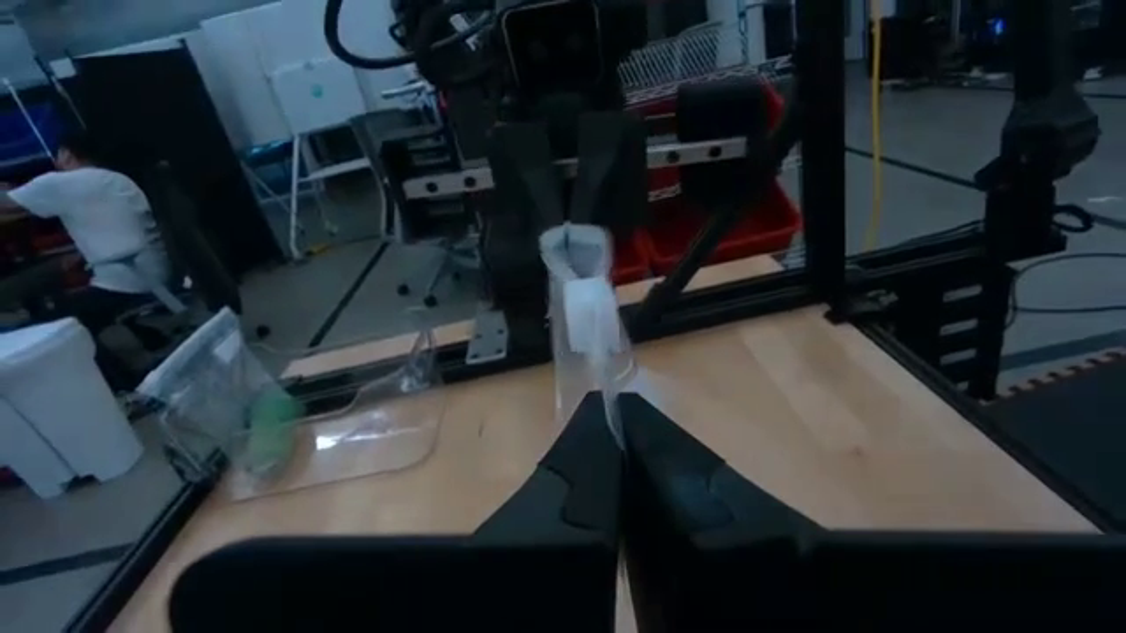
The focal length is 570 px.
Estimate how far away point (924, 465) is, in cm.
42.9
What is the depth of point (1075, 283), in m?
1.953
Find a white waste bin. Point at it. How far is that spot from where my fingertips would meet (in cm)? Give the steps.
Where the fingertips would meet: pixel (619, 421), depth ≈ 11.0 cm
White waste bin: pixel (60, 410), depth ≈ 203.8 cm
Forward = object depth − fingertip depth = 203.8 − 11.0 = 192.8 cm
Right of the fingertips ≈ -184.2 cm
Down from the fingertips ≈ 30.3 cm
Distance = √(forward² + right² + down²) = √(192.8² + (-184.2)² + 30.3²) = 268.4 cm
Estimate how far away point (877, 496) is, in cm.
41.2
